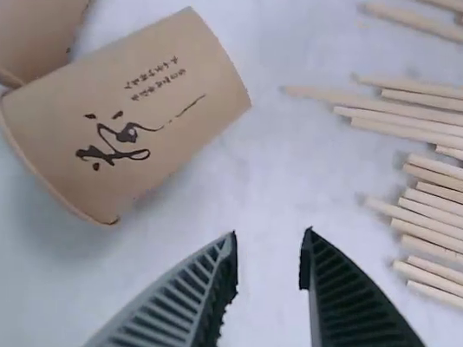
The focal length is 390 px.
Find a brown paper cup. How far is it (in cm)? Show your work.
Location: (102, 127)
Opposite edges: (38, 175), (212, 34)
Span in pixels = sqrt((212 - 38)**2 + (175 - 34)**2) = 224 px
Actual span ~ 8.4 cm
Distance from the camera = focal length * actual span / span in pixels = 390 * 8.4 / 224 = 14.6 cm
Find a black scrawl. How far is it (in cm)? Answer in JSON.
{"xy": [127, 135], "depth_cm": 15.0}
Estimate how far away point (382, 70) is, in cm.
19.4
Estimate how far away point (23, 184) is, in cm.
22.3
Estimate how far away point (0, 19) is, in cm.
16.3
